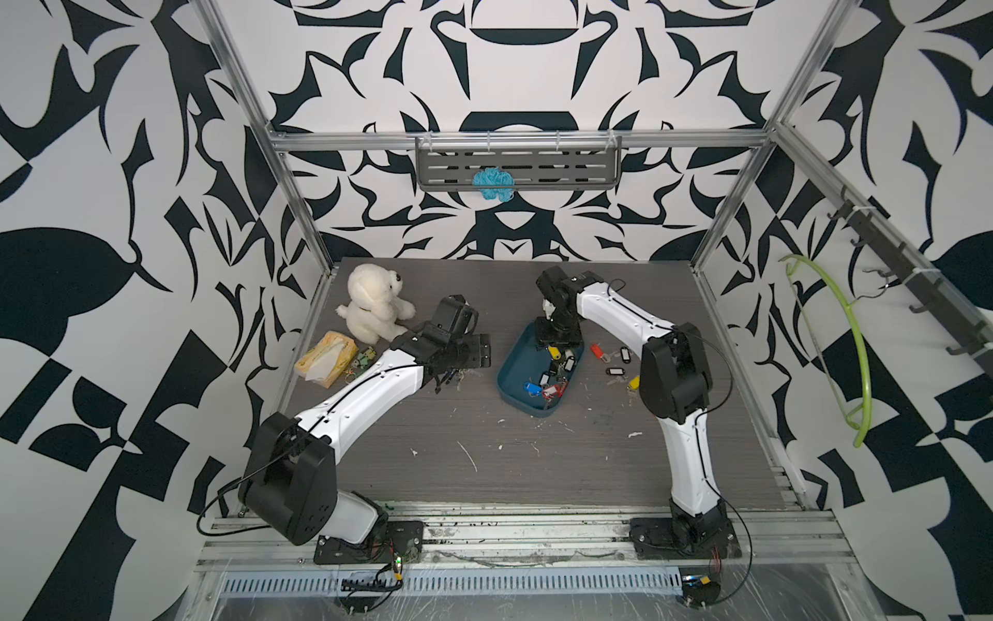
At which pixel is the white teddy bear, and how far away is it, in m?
(374, 310), 0.923 m
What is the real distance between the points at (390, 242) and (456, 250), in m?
0.20
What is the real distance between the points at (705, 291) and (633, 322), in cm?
74.5
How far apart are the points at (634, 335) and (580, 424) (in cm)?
37.8
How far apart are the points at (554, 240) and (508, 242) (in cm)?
14.5
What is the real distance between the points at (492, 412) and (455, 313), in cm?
36.9
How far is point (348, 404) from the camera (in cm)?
48.8
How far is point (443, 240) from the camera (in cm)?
119.5
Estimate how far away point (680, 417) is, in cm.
58.9
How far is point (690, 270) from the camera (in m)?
1.24
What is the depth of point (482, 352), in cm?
77.9
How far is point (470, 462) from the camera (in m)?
0.85
